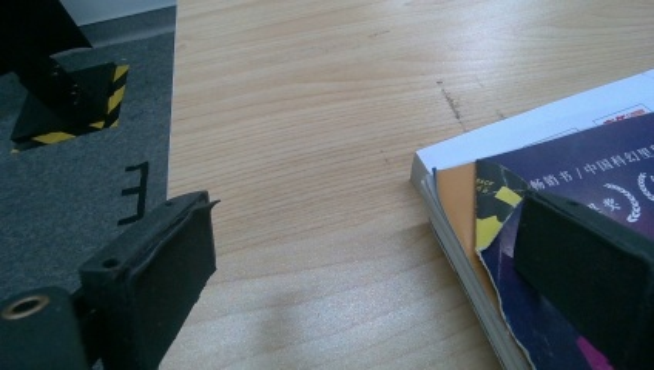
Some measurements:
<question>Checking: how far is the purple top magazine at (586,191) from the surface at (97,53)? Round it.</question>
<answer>164 cm</answer>
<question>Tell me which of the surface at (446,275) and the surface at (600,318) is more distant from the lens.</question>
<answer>the surface at (446,275)</answer>
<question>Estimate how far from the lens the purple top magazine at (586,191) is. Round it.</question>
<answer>11 cm</answer>
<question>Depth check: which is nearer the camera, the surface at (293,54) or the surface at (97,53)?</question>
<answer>the surface at (293,54)</answer>
